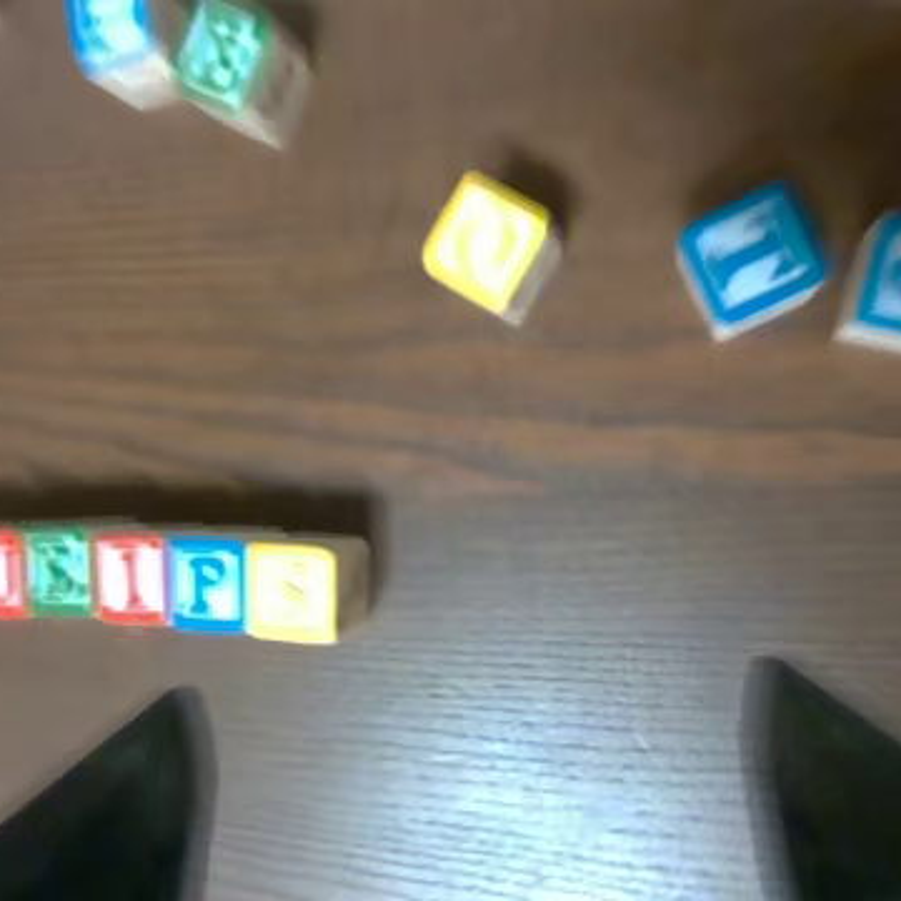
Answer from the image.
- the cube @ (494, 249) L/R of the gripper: right
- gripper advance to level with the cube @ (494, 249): 7 in
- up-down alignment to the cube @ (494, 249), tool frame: up 1 in
